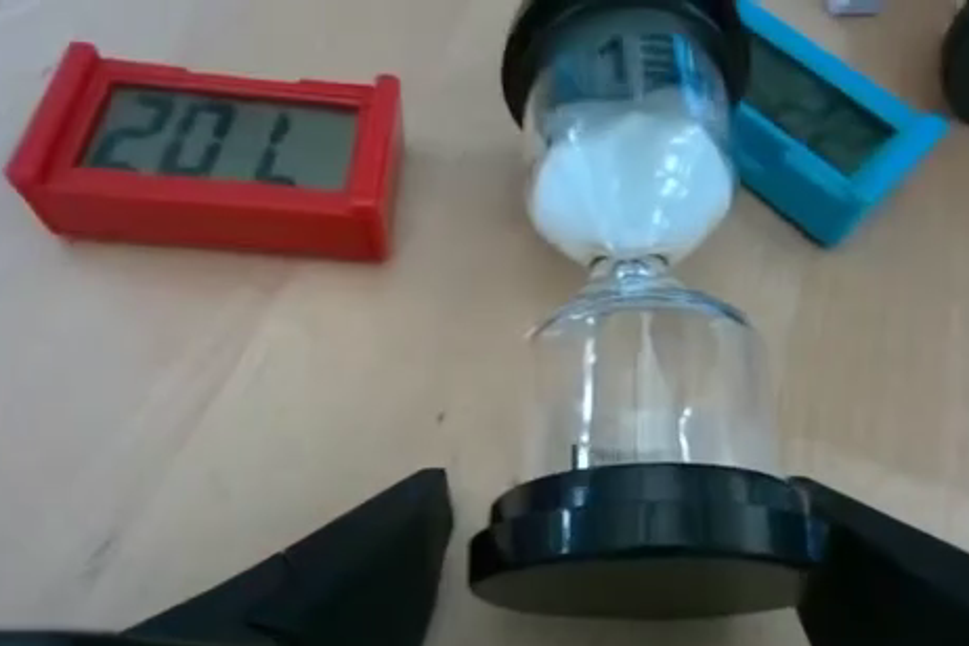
<question>If the picture were reflected across its vertical centre line, is the blue clock at pixel (835, 139) then to the right or left of the red clock at pixel (173, 156)?</question>
<answer>left</answer>
<question>Would turning the camera left swing it away from or toward the blue clock at pixel (835, 139)?</question>
<answer>away from</answer>
